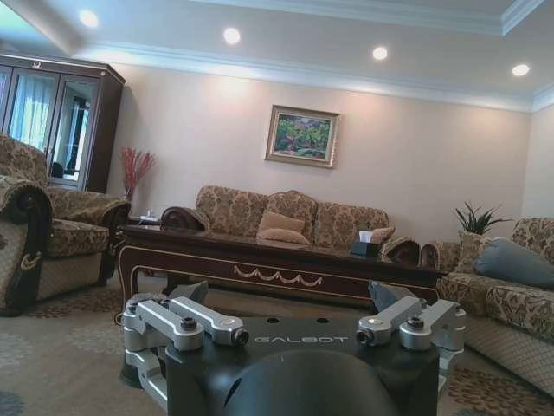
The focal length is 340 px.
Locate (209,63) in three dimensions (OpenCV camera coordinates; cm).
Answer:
(-74.9, -174.7, 403.5)

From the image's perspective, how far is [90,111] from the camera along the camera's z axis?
3608mm

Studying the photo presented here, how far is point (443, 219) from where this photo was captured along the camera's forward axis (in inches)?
151.16

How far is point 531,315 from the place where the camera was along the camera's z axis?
1557 mm

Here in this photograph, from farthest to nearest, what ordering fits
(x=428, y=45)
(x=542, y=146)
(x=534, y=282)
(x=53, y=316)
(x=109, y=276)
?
(x=542, y=146)
(x=428, y=45)
(x=109, y=276)
(x=534, y=282)
(x=53, y=316)

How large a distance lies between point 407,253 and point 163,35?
342.7 centimetres

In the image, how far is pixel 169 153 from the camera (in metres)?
3.99

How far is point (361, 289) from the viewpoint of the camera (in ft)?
5.69

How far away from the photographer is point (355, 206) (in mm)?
3647

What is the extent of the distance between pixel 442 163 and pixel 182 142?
3.04m

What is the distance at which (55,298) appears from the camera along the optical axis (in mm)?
2033

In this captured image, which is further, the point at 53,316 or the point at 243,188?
the point at 243,188

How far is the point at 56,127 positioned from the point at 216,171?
176.9 cm

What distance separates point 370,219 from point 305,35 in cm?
197.8

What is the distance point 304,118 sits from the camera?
395.2 centimetres

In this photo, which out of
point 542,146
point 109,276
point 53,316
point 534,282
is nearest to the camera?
point 53,316

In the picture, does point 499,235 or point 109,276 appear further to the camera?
point 499,235

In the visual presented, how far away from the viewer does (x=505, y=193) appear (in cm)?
384.7

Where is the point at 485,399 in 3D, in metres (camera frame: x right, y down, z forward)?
(0.917, 0.816, 1.446)

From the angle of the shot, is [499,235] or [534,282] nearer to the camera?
[534,282]

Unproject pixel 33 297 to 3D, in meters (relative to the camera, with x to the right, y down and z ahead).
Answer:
(-1.252, 0.460, 1.756)

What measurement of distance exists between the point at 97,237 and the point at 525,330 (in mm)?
2467

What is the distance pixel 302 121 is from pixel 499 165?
2.33 meters
